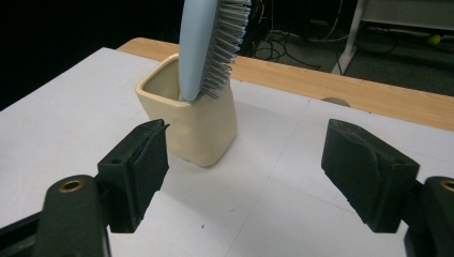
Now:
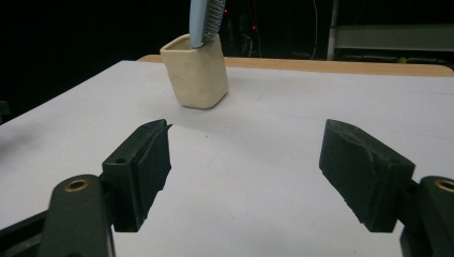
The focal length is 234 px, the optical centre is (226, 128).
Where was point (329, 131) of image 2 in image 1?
on the gripper
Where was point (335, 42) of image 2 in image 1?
[362, 14]
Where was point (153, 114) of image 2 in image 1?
hidden
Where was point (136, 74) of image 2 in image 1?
[117, 75]
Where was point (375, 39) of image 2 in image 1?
[411, 13]
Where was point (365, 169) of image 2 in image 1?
on the gripper
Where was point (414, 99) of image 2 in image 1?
out of view
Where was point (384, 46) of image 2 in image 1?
[420, 23]
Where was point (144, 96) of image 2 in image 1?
[123, 122]
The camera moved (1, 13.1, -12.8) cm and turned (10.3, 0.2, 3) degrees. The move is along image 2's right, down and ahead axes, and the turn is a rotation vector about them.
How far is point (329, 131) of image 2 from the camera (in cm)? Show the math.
In image 1: it moves with the camera, so can't triangulate
Depth by eye ≈ 9.3 cm
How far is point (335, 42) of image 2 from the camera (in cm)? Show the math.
In image 1: (362, 14)
Lens distortion: small
With the camera's turn undone = (362, 14) rotated by (-10.3, -0.2, -3) degrees = (347, 56)
Parallax in y = 56 - 42 = 14 px
Pixels from centre = 56 - 128 = -72 px
Depth = (focal length · move down - pixels from centre · move ahead) / parallax = (234 · 13.1 - (-72) · (-12.8)) / 14 = (3065.4 - 921.6) / 14 = 2143.8 / 14 = 153.1 cm
